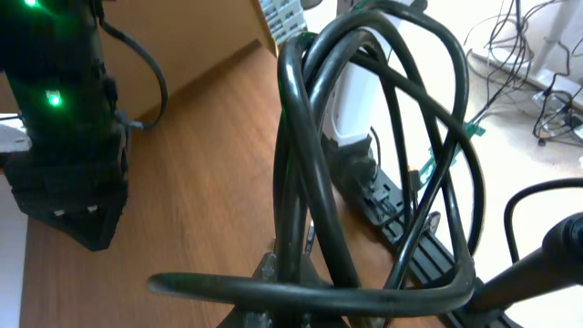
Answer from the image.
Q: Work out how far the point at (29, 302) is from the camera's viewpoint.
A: approx. 65.2 centimeters
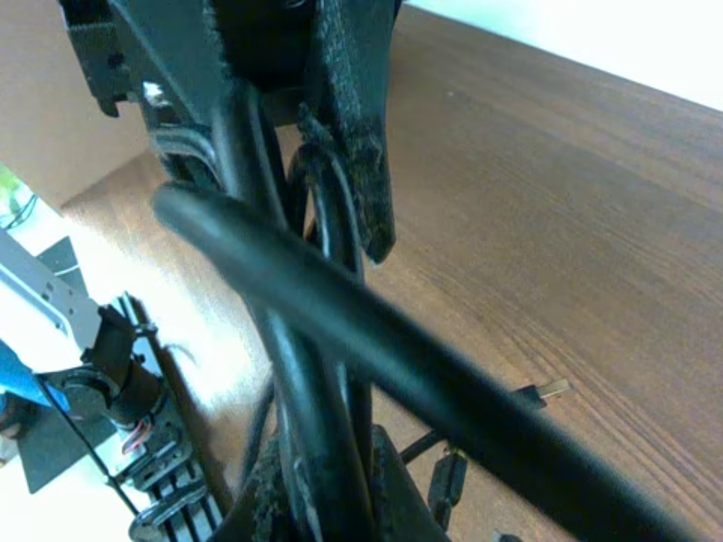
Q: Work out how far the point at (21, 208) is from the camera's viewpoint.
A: approx. 217.8 centimeters
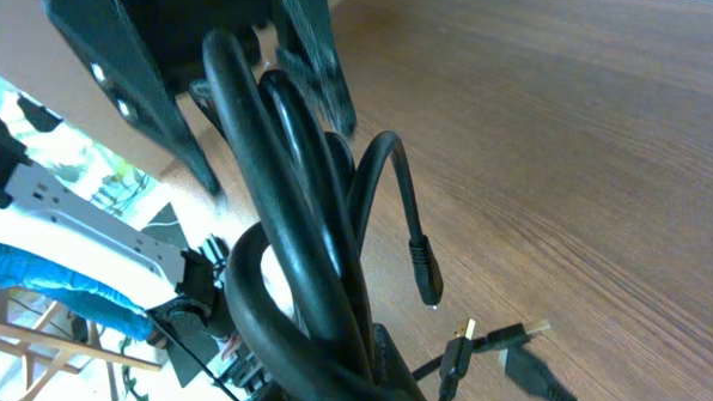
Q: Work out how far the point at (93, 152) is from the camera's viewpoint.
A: approx. 211.4 centimeters
